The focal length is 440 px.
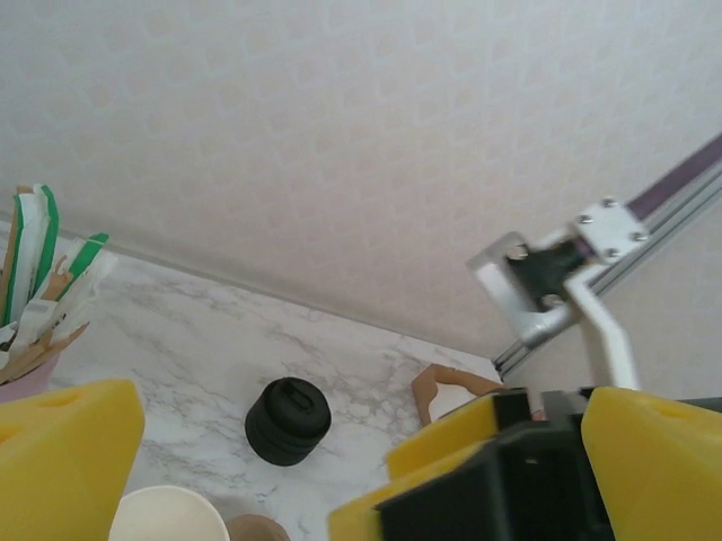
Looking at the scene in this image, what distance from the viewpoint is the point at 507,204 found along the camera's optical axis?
712mm

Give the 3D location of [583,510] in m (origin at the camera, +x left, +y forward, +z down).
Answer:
(-0.054, 0.106, 0.059)

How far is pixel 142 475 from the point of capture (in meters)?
0.422

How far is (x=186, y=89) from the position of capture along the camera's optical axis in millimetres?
509

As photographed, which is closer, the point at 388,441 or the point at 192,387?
the point at 192,387

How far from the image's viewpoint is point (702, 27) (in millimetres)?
575

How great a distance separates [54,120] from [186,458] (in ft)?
1.349

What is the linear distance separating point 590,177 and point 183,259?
2.139 ft

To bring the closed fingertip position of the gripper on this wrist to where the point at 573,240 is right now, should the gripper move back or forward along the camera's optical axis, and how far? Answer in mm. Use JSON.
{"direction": "forward", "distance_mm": 54}

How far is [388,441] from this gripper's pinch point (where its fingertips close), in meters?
0.580

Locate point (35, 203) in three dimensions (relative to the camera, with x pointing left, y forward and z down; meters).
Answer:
(0.226, 0.305, -0.045)

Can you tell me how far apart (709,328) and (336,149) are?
26.21 inches

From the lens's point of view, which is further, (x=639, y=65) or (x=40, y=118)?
(x=639, y=65)

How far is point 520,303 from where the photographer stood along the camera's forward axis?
15.2 centimetres

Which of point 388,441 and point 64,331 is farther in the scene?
point 388,441

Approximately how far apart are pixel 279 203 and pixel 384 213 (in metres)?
0.160

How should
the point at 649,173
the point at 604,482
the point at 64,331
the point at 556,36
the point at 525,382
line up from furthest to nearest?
1. the point at 525,382
2. the point at 649,173
3. the point at 556,36
4. the point at 64,331
5. the point at 604,482

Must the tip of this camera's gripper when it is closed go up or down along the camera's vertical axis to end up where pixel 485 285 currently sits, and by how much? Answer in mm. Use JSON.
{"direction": "up", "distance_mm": 24}

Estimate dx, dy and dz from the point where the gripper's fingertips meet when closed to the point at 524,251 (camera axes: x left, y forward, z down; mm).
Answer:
(-56, 59, -36)

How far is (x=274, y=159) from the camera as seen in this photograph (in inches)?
23.09

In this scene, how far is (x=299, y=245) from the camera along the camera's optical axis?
69.3 centimetres

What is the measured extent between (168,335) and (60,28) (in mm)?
353

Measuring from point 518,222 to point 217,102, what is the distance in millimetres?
505

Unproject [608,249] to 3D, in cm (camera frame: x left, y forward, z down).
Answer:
(-8.2, 14.5, -0.6)

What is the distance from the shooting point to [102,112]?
50.9 cm

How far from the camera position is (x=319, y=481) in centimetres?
52.3

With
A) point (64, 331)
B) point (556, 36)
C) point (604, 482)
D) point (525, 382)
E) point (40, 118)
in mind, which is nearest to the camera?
point (604, 482)
